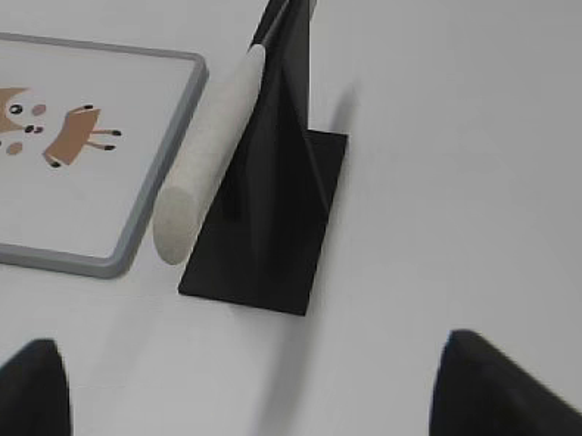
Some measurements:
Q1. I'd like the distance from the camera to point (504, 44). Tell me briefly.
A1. Point (504, 44) lies at roughly 23.0 inches from the camera.

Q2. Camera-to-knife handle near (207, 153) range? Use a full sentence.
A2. The knife handle near (207, 153) appears at a camera distance of 11.6 inches.

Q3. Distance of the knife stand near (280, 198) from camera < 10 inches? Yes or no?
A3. No

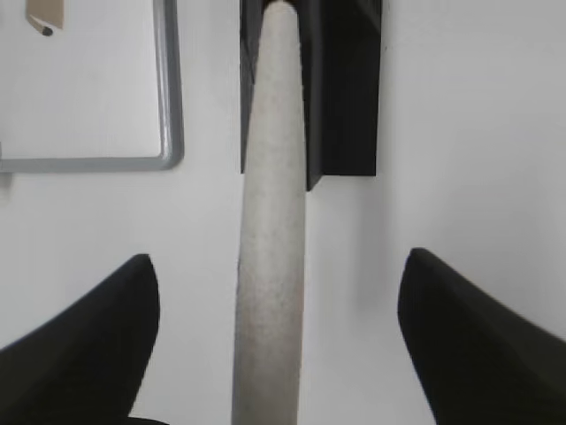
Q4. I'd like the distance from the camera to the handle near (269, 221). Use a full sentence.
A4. The handle near (269, 221) lies at roughly 4.3 inches from the camera.

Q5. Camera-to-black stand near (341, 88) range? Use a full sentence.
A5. The black stand near (341, 88) appears at a camera distance of 9.4 inches.

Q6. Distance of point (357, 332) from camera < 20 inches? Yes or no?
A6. Yes

